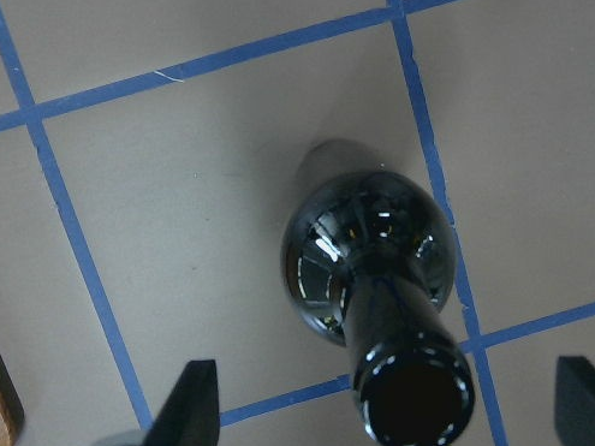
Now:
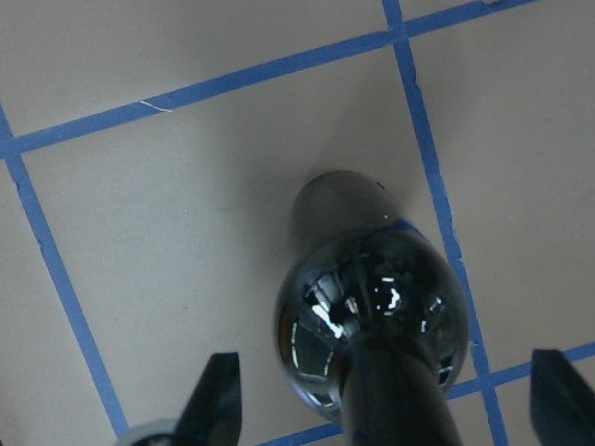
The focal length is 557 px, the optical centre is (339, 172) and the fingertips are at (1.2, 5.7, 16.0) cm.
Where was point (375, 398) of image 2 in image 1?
[372, 304]
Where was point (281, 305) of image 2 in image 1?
[287, 245]
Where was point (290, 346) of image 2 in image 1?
[297, 279]
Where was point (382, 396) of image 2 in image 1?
[378, 302]
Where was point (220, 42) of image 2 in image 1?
[229, 17]
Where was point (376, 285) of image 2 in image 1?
[374, 220]
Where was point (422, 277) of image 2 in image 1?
[416, 215]
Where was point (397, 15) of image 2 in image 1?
out of view
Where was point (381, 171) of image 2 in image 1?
[379, 140]
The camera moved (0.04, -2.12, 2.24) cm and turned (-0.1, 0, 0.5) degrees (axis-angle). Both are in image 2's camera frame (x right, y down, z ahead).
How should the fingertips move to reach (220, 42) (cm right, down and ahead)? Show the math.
In image 1: (229, 17)
Lens distortion: small
Without the rotation = (229, 17) rotated by (0.1, 0, -0.5) degrees = (228, 17)
Shift in y = 17 - 42 = -25 px
Pixels from centre = 17 - 172 = -155 px
Depth = (focal length * move down - pixels from centre * move ahead) / shift = (557 * (-2.12) - (-155) * 2.24) / (-25) = (-1180.84 - (-347.2)) / (-25) = -833.64 / (-25) = 33.3 cm
Right of the camera = (x - centre x) * depth / focal length = (220 - 339) * 33.3 / 557 = -7.1 cm
Down from the camera = (y - centre y) * depth / focal length = (42 - 172) * 33.3 / 557 = -7.8 cm
Offset = (right, down, depth) - fingertips = (-7.1, -7.8, 33.3) - (1.2, 5.7, 16.0) = (-8.3, -13.5, 17.3) cm
Between the fingers? no
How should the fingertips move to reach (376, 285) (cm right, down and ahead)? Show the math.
In image 1: (374, 220)
Lens distortion: small
Without the rotation = (374, 220) rotated by (0.1, 0, -0.5) degrees = (374, 219)
Shift in y = 219 - 285 = -66 px
Pixels from centre = 219 - 172 = 47 px
Depth = (focal length * move down - pixels from centre * move ahead) / shift = (557 * (-2.12) - 47 * 2.24) / (-66) = (-1180.84 - 105.28) / (-66) = -1286.12 / (-66) = 19.5 cm
Right of the camera = (x - centre x) * depth / focal length = (376 - 339) * 19.5 / 557 = 1.3 cm
Down from the camera = (y - centre y) * depth / focal length = (285 - 172) * 19.5 / 557 = 4.0 cm
Offset = (right, down, depth) - fingertips = (1.3, 4.0, 19.5) - (1.2, 5.7, 16.0) = (0.1, -1.7, 3.5) cm
Between the fingers? no
